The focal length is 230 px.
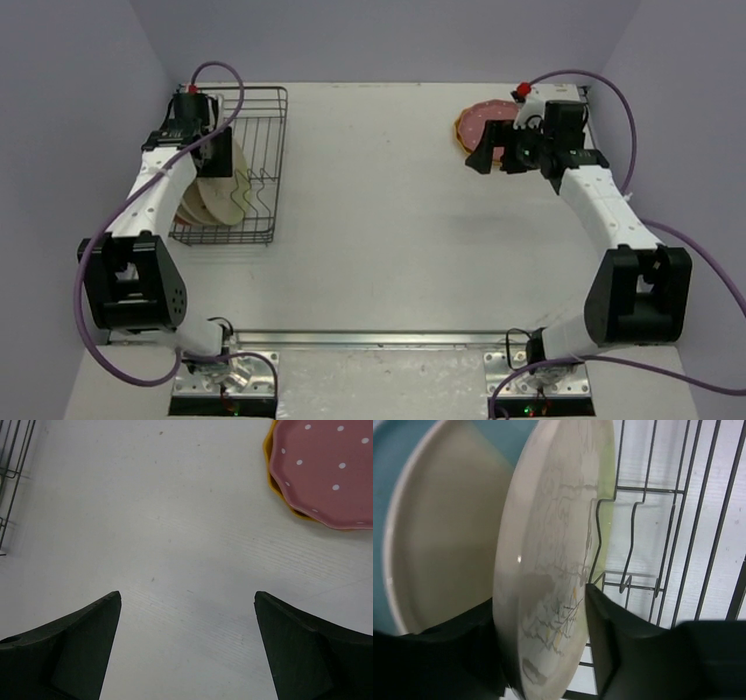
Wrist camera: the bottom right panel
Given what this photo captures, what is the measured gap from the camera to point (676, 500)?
0.827ft

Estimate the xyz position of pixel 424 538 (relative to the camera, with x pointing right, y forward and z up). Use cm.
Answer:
(-6.7, 11.0, 1.2)

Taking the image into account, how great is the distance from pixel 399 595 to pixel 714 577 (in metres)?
0.30

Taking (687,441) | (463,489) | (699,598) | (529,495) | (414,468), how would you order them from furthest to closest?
(699,598) → (687,441) → (463,489) → (414,468) → (529,495)

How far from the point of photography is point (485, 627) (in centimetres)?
8.3

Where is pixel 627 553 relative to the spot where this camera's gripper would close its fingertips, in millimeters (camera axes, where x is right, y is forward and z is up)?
(86, 125, 28)

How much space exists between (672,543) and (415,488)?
10.04 inches

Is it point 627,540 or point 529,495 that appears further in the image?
point 627,540

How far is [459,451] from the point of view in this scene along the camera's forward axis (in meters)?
0.11

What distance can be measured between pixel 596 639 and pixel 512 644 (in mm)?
39

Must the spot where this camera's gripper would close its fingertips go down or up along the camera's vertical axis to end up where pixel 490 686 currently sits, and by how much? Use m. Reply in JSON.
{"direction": "down", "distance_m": 0.032}

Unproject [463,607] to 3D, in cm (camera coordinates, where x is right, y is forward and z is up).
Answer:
(-5.7, 13.4, -2.6)

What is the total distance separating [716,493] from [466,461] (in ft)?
0.83

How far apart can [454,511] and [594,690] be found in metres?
0.33

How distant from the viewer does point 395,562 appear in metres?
0.10

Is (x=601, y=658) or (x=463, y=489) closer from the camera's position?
(x=601, y=658)

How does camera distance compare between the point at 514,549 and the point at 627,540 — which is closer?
the point at 514,549

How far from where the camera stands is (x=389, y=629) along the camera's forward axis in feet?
0.41

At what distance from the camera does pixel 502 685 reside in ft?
0.35

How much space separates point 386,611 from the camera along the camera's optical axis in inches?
4.79

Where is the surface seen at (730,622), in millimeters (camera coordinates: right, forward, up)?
(25, 34, -9)

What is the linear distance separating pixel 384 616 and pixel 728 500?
31.7 centimetres

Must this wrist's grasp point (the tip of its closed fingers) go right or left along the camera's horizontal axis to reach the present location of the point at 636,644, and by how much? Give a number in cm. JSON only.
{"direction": "right", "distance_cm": 2.2}

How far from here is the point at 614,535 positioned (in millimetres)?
272

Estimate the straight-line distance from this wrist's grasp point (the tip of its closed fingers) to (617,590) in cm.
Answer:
16.0

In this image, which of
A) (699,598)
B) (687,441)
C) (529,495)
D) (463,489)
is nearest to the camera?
(529,495)

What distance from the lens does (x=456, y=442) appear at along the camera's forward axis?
0.362 ft
